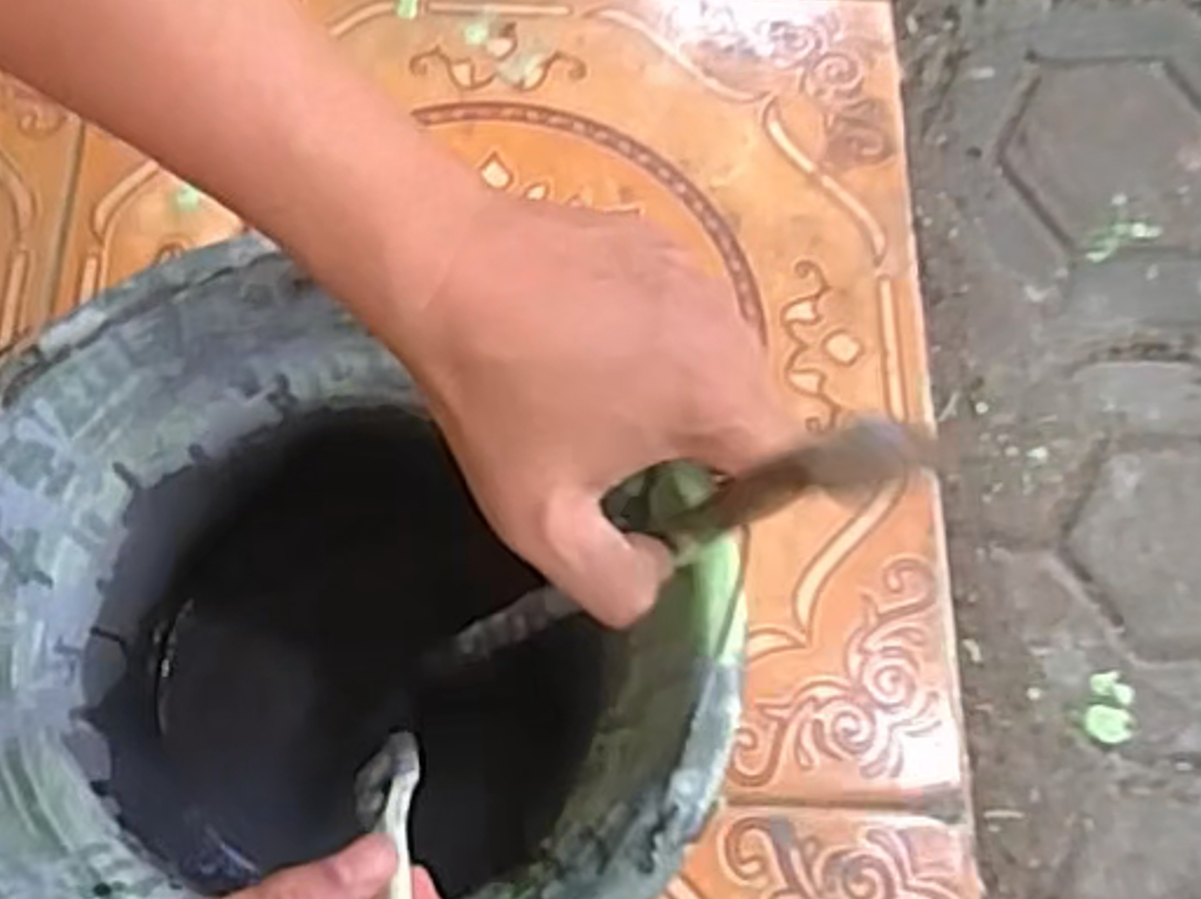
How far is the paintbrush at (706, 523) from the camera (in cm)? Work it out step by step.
Edges: (424, 662), (934, 441)
Physical size across the line of sight ~ 16.9 cm
Apparent size = sqrt((934 - 424)**2 + (662 - 441)**2) = 556 px
Focal length ~ 1370 px
Distance from the camera = focal length * physical size / apparent size = 1370 * 16.9 / 556 = 41.6 cm
